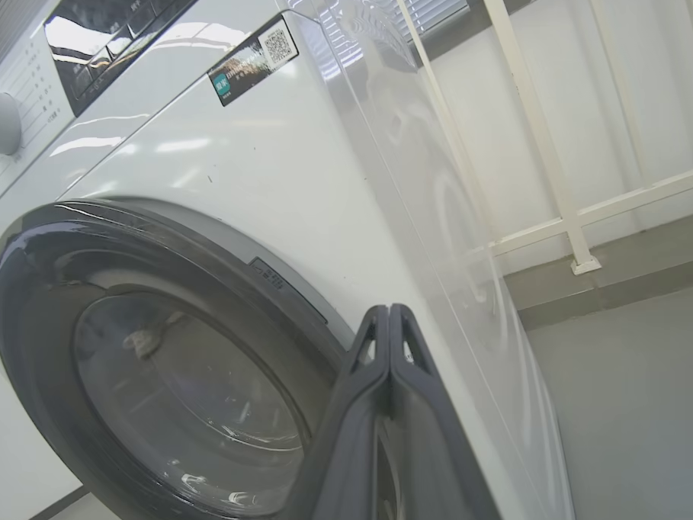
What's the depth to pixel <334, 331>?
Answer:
27.0 centimetres
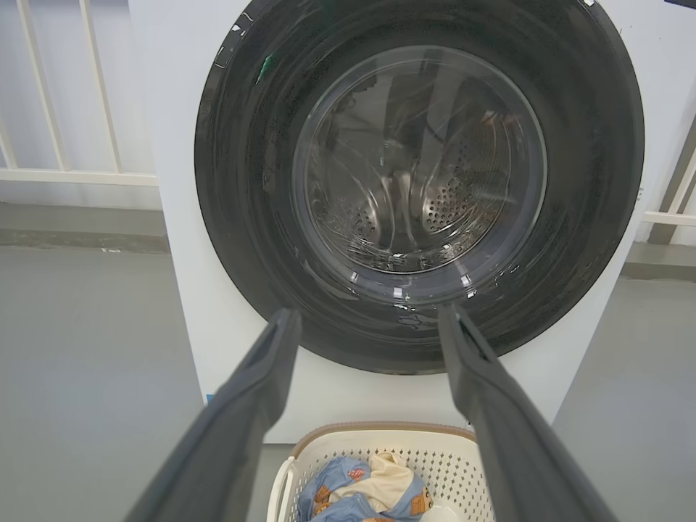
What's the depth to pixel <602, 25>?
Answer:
28.1 centimetres
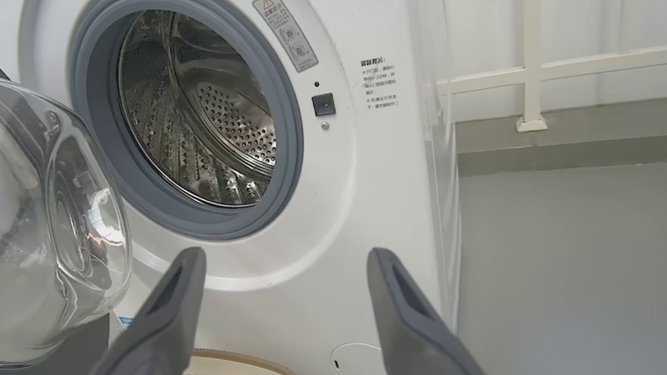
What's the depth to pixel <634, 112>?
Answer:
107.6 centimetres
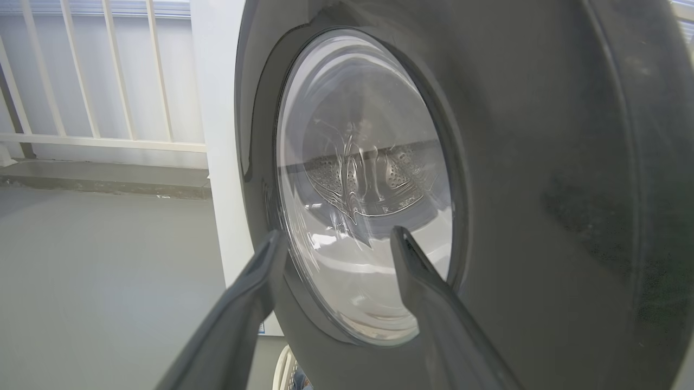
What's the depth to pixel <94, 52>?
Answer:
102.9 centimetres
